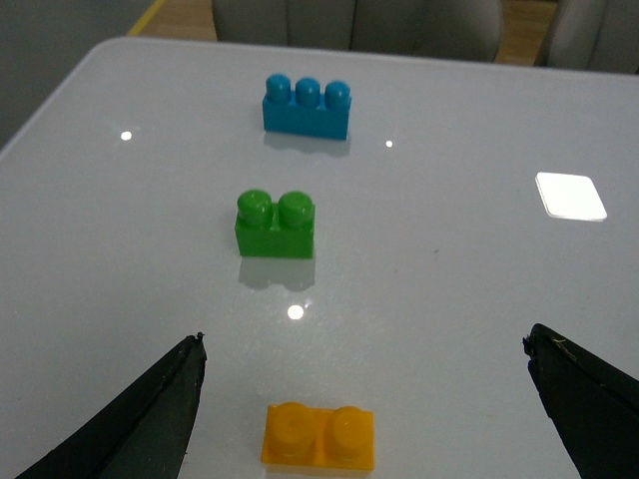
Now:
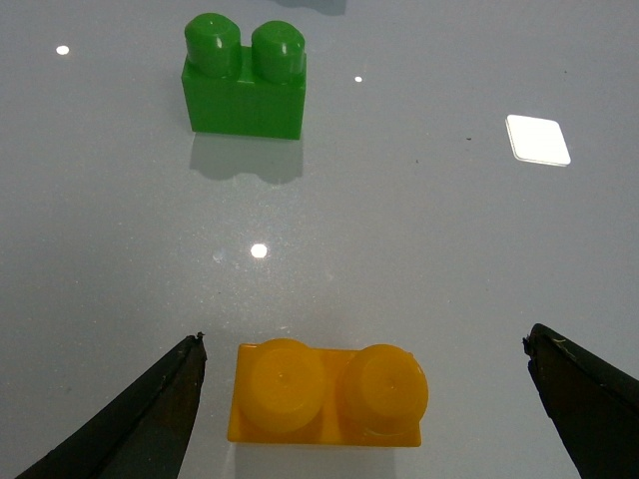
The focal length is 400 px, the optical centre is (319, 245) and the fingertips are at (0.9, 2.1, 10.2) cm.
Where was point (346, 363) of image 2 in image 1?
[328, 417]
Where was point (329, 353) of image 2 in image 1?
[320, 411]
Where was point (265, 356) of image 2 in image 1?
[281, 412]
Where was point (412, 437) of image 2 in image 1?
[368, 462]
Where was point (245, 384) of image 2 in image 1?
[270, 428]
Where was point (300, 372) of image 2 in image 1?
[299, 422]
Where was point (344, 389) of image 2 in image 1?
[327, 433]
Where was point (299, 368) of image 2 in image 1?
[299, 420]
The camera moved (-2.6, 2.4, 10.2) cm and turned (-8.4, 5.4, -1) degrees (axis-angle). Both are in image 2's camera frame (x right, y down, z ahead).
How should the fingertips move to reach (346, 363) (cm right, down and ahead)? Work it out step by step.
Same point in image 1: (328, 417)
Lens distortion: small
With the camera's turn undone = (328, 417) rotated by (8.4, -5.4, 1) degrees = (288, 351)
Shift in x = 288 − 346 = -58 px
Pixels from centre = 288 − 319 = -31 px
Depth = (focal length × move right − pixels from centre × move ahead) / shift = (400 × (-2.6) − (-31) × 10.2) / (-58) = (-1040 − (-316.2)) / (-58) = -723.8 / (-58) = 12.5 cm
Right of the camera = (x − centre x) × depth / focal length = (346 − 319) × 12.5 / 400 = 0.8 cm
Down from the camera = (y − centre y) × depth / focal length = (363 − 245) × 12.5 / 400 = 3.7 cm
Offset = (right, down, depth) − fingertips = (0.8, 3.7, 12.5) − (0.9, 2.1, 10.2) = (-0.1, 1.6, 2.3) cm
Between the fingers? no
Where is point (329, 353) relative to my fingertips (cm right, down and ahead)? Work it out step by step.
Same point in image 1: (320, 411)
Lens distortion: small
With the camera's turn undone = (320, 411) rotated by (8.4, -5.4, 1) degrees = (281, 346)
Shift in x = 281 − 329 = -48 px
Pixels from centre = 281 − 319 = -38 px
Depth = (focal length × move right − pixels from centre × move ahead) / shift = (400 × (-2.6) − (-38) × 10.2) / (-48) = (-1040 − (-387.6)) / (-48) = -652.4 / (-48) = 13.6 cm
Right of the camera = (x − centre x) × depth / focal length = (329 − 319) × 13.6 / 400 = 0.3 cm
Down from the camera = (y − centre y) × depth / focal length = (353 − 245) × 13.6 / 400 = 3.7 cm
Offset = (right, down, depth) − fingertips = (0.3, 3.7, 13.6) − (0.9, 2.1, 10.2) = (-0.6, 1.6, 3.4) cm
Between the fingers? no
